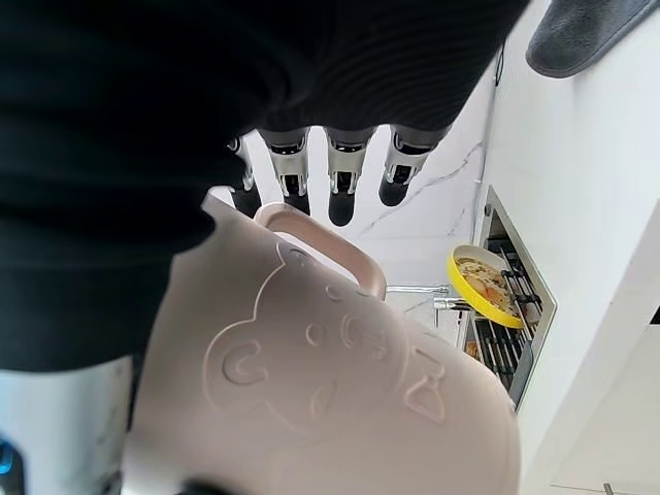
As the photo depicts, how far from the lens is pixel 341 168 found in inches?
5.84

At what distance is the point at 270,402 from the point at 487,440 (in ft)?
0.178

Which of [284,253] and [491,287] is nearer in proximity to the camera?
[284,253]

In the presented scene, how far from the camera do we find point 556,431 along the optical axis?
0.394 m

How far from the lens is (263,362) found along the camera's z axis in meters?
0.074

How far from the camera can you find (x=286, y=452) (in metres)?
0.069

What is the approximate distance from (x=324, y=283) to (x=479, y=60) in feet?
0.197

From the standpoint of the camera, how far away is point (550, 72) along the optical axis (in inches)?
13.52

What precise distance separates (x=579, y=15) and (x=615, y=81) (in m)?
0.070

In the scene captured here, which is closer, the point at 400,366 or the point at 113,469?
the point at 113,469

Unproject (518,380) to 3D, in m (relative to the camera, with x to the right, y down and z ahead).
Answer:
(0.306, 0.173, 0.487)

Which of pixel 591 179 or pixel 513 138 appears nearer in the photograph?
pixel 591 179

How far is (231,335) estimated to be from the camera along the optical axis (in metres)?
0.075

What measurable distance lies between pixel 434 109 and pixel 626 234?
0.297 m

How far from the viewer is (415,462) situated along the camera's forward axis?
0.073 meters

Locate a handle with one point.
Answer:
(324, 242)

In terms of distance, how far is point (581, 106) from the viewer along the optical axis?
342mm

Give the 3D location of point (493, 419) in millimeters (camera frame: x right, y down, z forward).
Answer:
(46, 39, 83)
